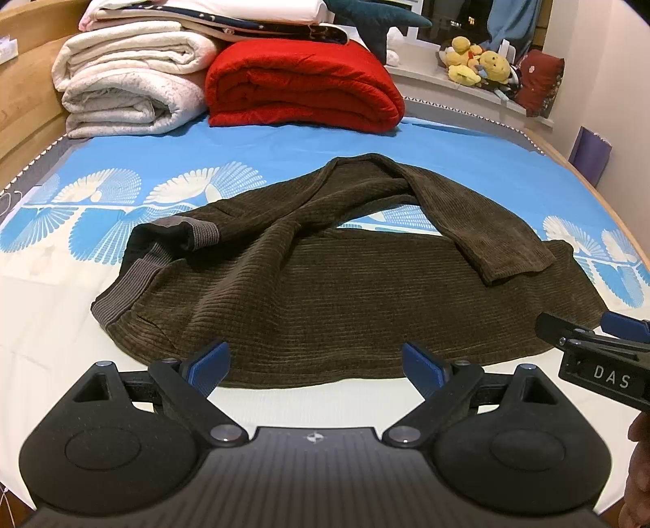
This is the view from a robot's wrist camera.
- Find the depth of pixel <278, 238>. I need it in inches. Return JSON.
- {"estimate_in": 16.8}
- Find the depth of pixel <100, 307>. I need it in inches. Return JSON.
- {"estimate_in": 12.9}
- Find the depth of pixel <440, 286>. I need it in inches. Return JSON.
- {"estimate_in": 17.4}
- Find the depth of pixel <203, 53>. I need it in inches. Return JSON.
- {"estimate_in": 26.5}
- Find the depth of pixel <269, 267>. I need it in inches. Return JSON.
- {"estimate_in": 15.5}
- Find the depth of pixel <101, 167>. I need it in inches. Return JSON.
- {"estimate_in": 24.5}
